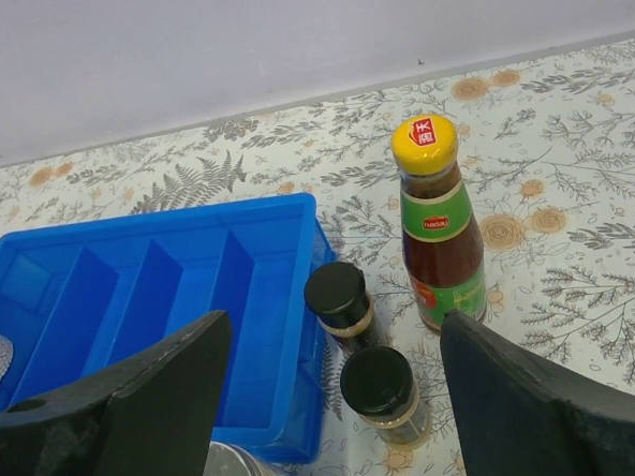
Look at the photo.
<question>Edge to edge, how wide is the yellow cap? (Unit: metres) A rough figure will do.</question>
<answer>0.03</answer>
<question>From this vantage point, how far off is the blue tray? (Unit: metres) A rough figure will do.</question>
<answer>0.46</answer>
<question>I'd like the distance from the camera to the tiny black-capped bottle near (339, 300). (Unit: metres) A rough figure will do.</question>
<answer>0.29</answer>
